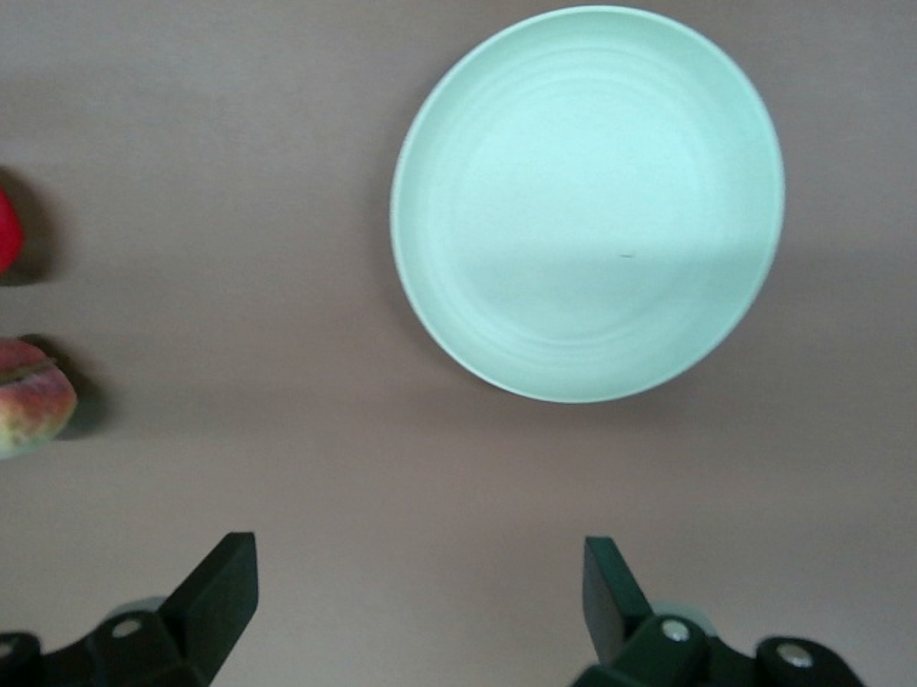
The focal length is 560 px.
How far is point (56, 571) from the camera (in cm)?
43.4
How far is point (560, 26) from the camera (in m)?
0.294
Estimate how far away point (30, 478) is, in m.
0.409
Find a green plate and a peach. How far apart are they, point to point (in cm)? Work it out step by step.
Green plate: at (588, 201), depth ≈ 34.0 cm
Peach: at (30, 395), depth ≈ 34.4 cm
Gap in the image plane ≈ 36.8 cm
Depth gap = 34.4 - 34.0 = 0.4 cm
Distance = sqrt(gap in the image plane^2 + depth gap^2) = sqrt(36.8^2 + 0.4^2) = 36.8 cm
